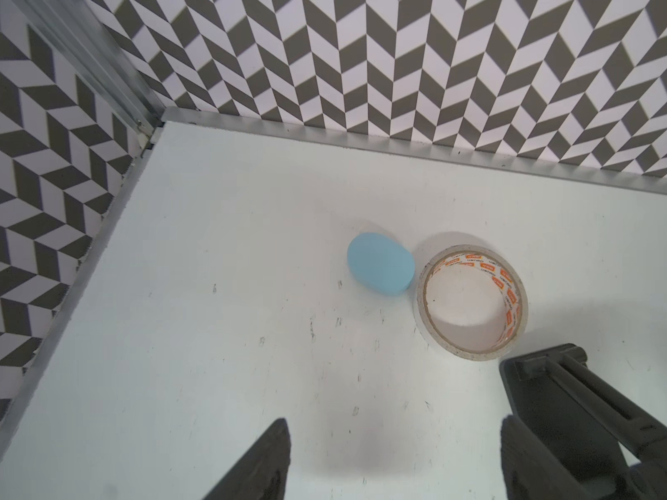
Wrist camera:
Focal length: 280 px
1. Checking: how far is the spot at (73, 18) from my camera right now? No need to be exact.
31 centimeters
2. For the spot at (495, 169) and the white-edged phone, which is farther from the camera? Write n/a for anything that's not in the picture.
n/a
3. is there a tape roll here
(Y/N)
Y
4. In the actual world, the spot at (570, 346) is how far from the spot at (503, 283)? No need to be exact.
7 centimeters
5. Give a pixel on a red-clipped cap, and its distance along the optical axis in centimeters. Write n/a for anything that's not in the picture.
n/a
